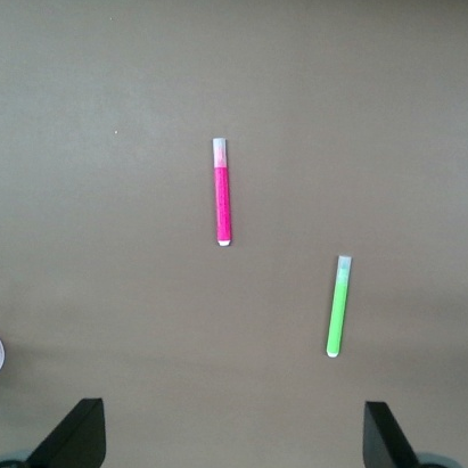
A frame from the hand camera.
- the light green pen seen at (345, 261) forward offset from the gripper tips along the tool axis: 395 mm
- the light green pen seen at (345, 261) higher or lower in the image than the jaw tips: higher
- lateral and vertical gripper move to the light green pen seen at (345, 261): 112 mm right and 3 mm up
